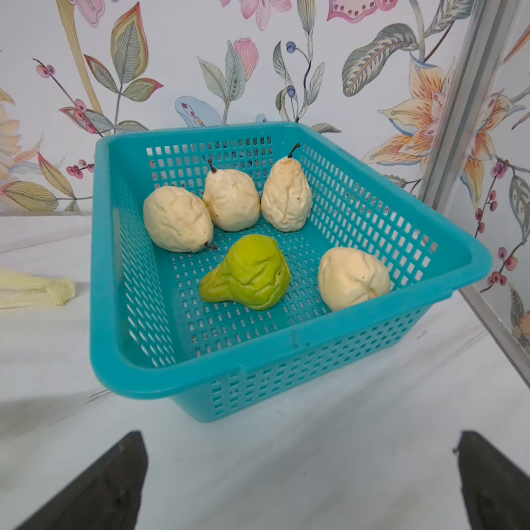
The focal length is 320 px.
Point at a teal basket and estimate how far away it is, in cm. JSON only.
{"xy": [224, 359], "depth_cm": 15.0}
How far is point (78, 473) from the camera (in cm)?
20.2
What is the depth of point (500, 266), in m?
0.399
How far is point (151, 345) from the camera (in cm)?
19.9
